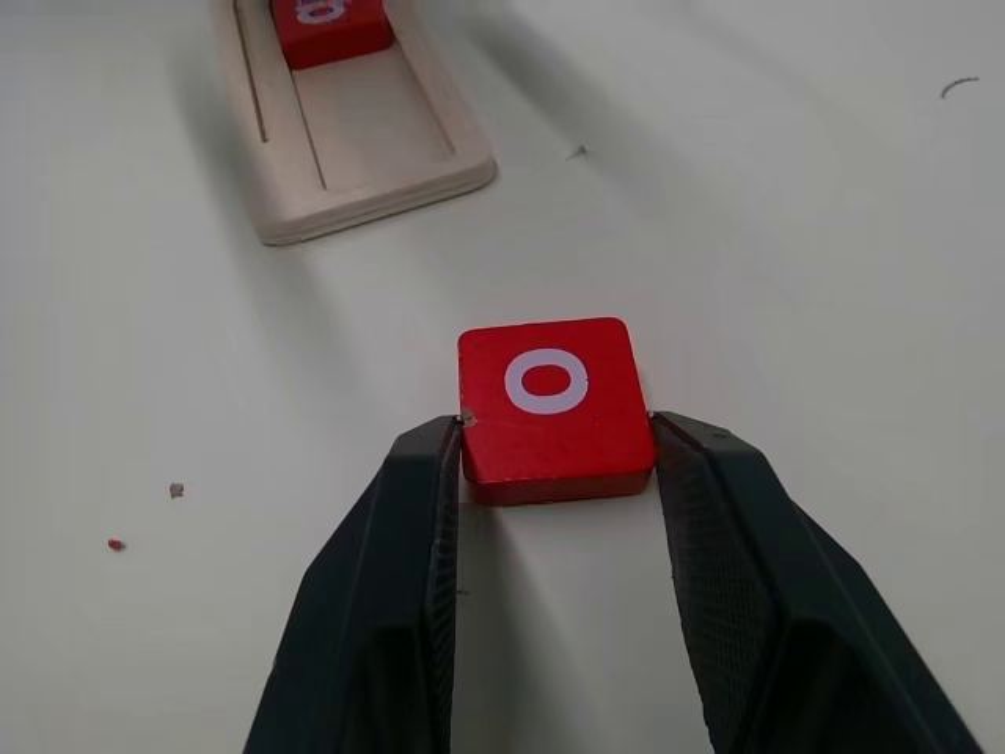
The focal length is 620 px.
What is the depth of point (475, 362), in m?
0.105
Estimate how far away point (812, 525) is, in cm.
6.7
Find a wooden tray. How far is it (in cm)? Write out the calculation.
Location: (368, 137)
Edges: (240, 124), (451, 84)
Span in the image = √((451 - 240)² + (124 - 84)²) = 215 px
Actual span ≈ 5.7 cm
Distance = focal length · actual span / span in the image = 620 · 5.7 / 215 = 16.4 cm
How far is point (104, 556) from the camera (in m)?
0.109
